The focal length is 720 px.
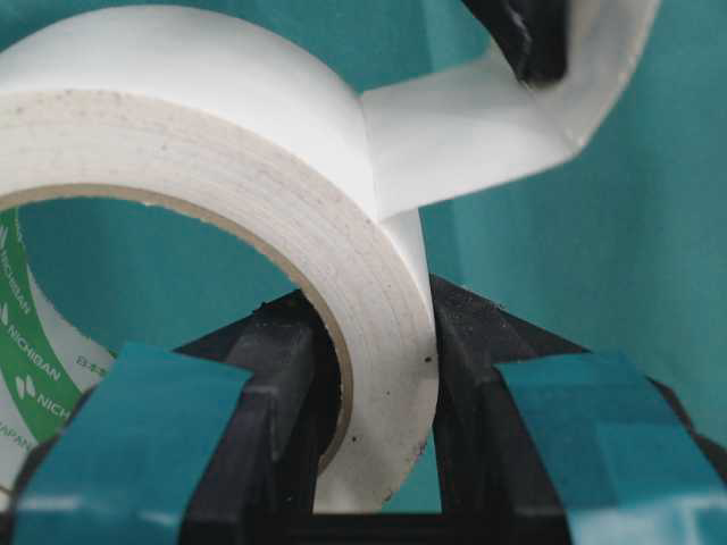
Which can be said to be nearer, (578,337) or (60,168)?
(60,168)

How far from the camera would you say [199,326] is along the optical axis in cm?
31.2

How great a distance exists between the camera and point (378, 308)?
11.2 cm

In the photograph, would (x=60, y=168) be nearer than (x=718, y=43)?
Yes

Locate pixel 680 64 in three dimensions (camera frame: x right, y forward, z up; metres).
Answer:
(0.137, 0.297, 0.084)

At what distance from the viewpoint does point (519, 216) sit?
1.007 ft

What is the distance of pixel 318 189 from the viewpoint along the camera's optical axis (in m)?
0.102

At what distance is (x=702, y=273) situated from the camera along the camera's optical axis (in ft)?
1.016

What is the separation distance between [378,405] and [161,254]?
20.7 centimetres

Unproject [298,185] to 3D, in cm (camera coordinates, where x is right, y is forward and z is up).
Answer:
(-0.7, 10.1, 1.2)

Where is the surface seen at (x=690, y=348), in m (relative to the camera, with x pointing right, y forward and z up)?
(0.148, 0.315, -0.035)

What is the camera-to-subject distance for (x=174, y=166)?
10.0 cm

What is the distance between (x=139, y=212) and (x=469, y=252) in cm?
14.2

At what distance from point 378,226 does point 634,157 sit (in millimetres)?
232

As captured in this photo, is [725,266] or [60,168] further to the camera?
[725,266]

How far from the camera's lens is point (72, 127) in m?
0.096

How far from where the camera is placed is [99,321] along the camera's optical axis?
1.028 ft

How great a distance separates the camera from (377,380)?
0.394 feet

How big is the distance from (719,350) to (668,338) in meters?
0.023

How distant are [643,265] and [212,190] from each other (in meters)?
0.254
